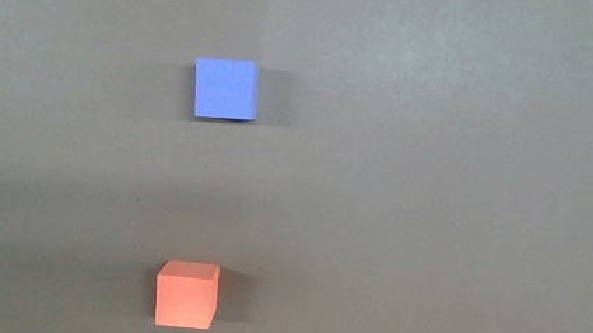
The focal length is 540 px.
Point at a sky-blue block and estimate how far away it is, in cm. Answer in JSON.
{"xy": [224, 80], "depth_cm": 56.7}
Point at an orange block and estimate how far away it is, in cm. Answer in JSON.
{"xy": [188, 283], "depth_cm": 61.4}
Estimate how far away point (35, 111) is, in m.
0.628
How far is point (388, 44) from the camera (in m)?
0.613
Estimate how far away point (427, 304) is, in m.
0.681
